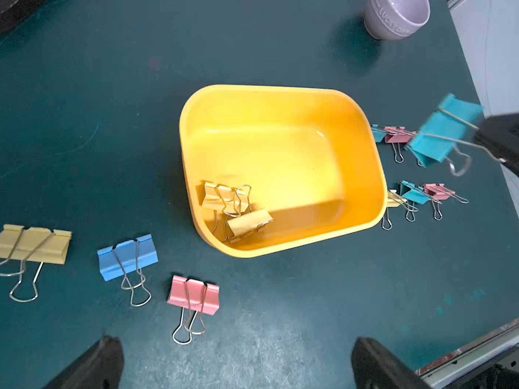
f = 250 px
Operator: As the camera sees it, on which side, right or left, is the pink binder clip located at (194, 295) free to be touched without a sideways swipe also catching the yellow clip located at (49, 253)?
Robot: right
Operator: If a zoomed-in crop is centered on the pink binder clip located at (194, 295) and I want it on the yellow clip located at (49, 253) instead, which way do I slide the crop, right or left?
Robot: left
